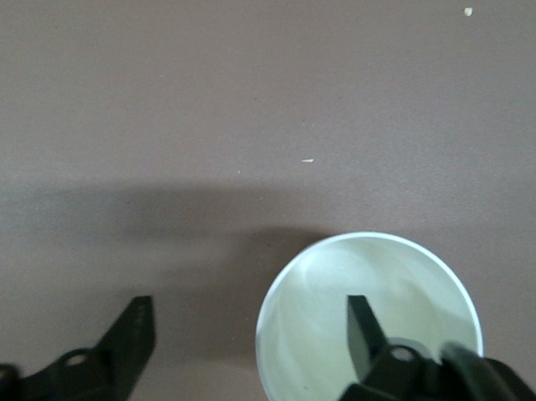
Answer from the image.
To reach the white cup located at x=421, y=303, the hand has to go right.
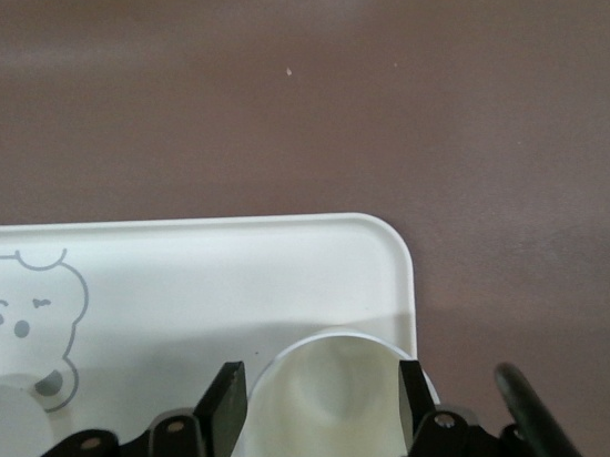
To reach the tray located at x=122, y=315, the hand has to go left.
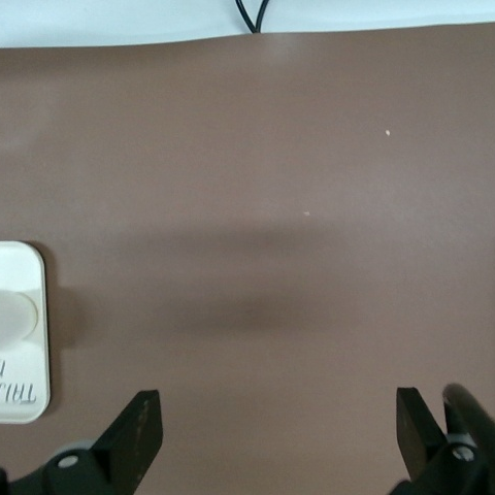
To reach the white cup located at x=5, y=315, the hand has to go left.
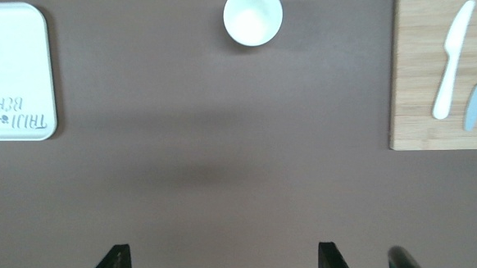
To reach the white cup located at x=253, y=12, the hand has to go right.
